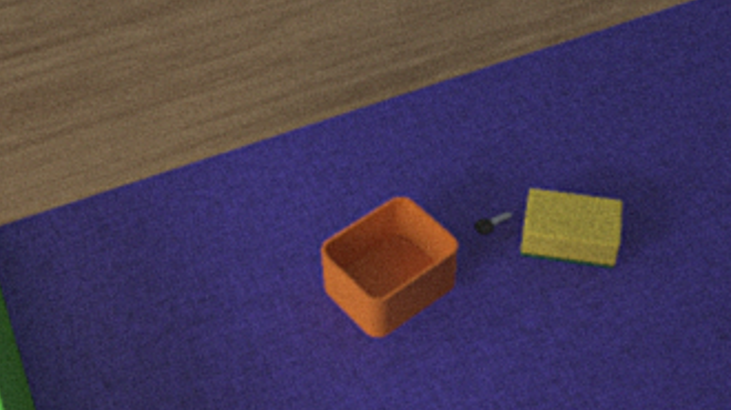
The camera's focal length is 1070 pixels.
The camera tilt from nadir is 41 deg.
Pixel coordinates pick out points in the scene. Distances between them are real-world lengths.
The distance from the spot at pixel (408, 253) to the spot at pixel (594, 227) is 0.197 metres.
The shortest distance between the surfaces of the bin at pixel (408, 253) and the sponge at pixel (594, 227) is 0.078 metres.
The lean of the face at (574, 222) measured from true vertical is 90 deg.
